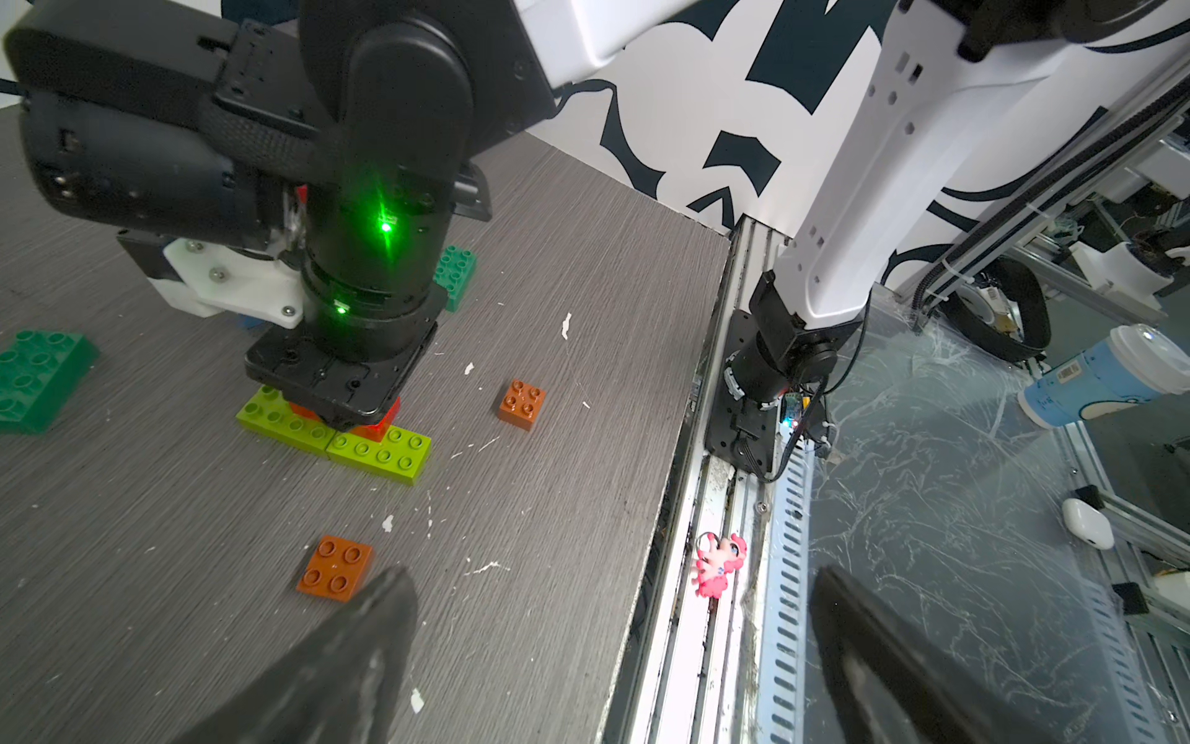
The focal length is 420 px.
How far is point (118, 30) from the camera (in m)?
0.12
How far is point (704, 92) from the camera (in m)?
0.58
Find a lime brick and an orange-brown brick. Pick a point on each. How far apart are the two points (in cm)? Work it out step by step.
Lime brick: pixel (394, 458), depth: about 31.4 cm
Orange-brown brick: pixel (341, 559), depth: about 26.8 cm
Offset in the image plane: about 5.2 cm
Depth offset = 31.4 - 26.8 = 4.6 cm
Straight-line distance = sqrt(offset in the image plane^2 + depth offset^2) = sqrt(5.2^2 + 4.6^2) = 6.9 cm
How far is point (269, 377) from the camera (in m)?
0.21
